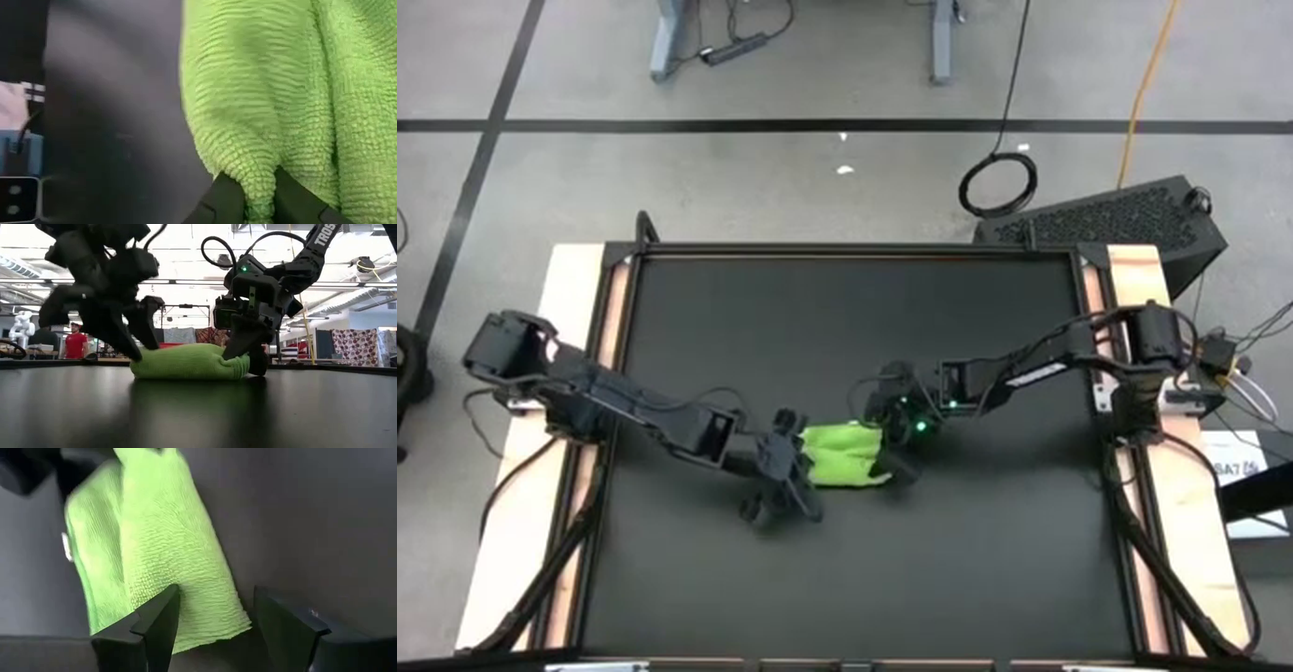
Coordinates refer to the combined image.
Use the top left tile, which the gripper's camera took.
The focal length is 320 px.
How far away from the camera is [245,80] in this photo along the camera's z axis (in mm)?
104

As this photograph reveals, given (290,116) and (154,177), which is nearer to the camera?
(290,116)

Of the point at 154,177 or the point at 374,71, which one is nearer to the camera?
the point at 374,71

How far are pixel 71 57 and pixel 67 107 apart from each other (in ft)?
0.172

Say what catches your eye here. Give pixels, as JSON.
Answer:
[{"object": "towel", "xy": [250, 204]}]

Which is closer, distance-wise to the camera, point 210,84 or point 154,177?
point 210,84

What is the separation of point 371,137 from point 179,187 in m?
0.113

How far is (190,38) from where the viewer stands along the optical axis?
0.386ft

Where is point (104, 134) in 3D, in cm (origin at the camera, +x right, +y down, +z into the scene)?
(-7.5, 1.8, 25.9)

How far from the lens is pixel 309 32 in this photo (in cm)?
11.9

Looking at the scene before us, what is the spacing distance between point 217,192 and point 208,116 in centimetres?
2.9

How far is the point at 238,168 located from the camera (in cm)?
9.0

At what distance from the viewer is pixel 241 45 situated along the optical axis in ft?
0.357

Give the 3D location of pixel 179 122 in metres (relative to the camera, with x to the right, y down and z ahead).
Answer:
(-0.011, 0.006, 0.190)

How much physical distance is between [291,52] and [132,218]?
0.158 m

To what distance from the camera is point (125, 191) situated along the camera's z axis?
0.737 ft

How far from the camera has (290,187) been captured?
0.269 feet

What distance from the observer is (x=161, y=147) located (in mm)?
200
